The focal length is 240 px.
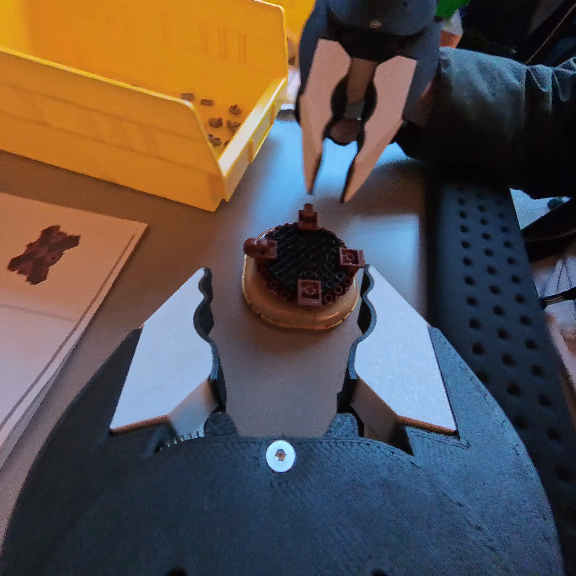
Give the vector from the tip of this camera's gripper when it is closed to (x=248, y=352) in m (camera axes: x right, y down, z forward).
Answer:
(-0.029, 0.063, 0.028)

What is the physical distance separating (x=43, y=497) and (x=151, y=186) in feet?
0.790

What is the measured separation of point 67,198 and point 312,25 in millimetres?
249

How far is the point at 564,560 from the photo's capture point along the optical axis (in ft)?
0.427

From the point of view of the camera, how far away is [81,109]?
0.170 meters

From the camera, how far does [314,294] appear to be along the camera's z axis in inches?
6.64

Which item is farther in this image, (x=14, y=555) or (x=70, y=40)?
(x=70, y=40)

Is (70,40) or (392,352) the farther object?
(70,40)

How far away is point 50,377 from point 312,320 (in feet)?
0.573

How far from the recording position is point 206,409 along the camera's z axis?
0.072 metres

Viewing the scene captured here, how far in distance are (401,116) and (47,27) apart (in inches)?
16.60

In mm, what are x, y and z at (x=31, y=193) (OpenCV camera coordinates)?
(-235, -86, 221)

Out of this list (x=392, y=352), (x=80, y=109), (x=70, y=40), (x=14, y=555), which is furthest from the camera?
(x=70, y=40)

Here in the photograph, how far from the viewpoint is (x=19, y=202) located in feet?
0.705

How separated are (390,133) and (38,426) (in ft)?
0.946

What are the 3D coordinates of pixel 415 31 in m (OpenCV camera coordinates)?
(0.084, -0.169, 0.159)

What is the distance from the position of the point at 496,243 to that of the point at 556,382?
5.15 inches

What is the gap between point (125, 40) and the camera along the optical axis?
0.296 metres

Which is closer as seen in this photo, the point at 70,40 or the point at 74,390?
the point at 74,390

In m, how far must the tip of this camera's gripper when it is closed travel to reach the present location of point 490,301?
0.184

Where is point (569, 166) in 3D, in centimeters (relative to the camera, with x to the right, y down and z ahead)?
(30.7, -13.2, 26.3)

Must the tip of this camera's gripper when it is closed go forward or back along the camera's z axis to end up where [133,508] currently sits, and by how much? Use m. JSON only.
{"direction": "back", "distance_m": 0.109}

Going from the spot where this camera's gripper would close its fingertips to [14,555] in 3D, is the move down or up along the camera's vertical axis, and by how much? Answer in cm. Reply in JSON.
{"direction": "down", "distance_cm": 6.0}

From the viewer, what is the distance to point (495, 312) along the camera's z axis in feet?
0.663

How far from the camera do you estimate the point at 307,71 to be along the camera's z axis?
0.165 meters

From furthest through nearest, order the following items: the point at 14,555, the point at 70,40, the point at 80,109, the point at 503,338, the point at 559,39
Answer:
1. the point at 559,39
2. the point at 70,40
3. the point at 503,338
4. the point at 80,109
5. the point at 14,555

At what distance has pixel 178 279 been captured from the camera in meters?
0.202
